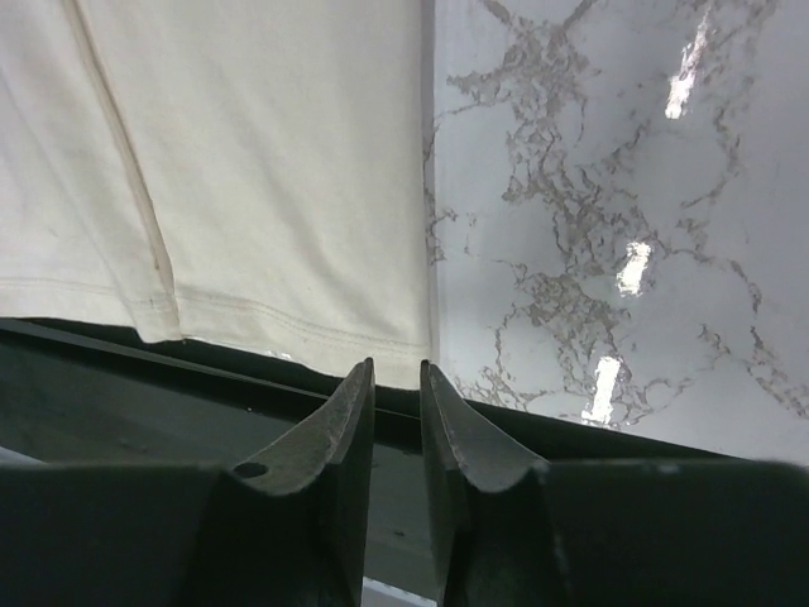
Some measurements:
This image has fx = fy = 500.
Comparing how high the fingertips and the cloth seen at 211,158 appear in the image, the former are lower.
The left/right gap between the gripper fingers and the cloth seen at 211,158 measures 63 mm to the left.
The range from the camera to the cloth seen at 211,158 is 169 mm.
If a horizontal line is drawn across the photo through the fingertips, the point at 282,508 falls below it.
